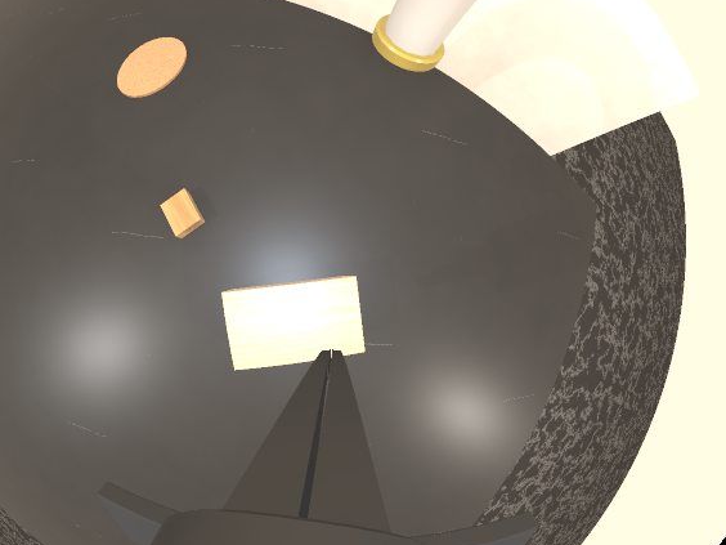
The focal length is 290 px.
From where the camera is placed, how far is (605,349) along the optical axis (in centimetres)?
149.0

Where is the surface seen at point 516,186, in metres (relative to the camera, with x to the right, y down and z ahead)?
(0.192, -0.105, 0.315)

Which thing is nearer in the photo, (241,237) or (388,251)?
(241,237)

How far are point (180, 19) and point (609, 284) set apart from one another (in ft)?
7.665

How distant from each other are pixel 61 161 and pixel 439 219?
42.7 cm

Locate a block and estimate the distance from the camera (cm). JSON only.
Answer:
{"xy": [292, 321], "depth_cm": 20.2}

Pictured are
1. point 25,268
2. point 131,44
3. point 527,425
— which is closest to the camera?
point 25,268

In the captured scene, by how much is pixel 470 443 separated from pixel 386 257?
0.252 metres

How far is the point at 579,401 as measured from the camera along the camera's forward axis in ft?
4.651

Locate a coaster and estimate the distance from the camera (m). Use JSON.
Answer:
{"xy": [151, 67], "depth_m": 0.198}

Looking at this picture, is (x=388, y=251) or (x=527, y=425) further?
(x=527, y=425)

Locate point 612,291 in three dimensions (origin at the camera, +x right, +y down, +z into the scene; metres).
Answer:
(1.738, 0.153, 1.501)

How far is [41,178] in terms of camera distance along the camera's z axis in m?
0.167

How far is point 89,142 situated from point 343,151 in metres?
0.281

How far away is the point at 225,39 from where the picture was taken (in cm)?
22.4

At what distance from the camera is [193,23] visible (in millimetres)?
211

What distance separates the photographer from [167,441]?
21.1 centimetres

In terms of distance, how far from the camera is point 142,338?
20.8 cm

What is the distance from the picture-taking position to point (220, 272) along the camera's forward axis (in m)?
0.230
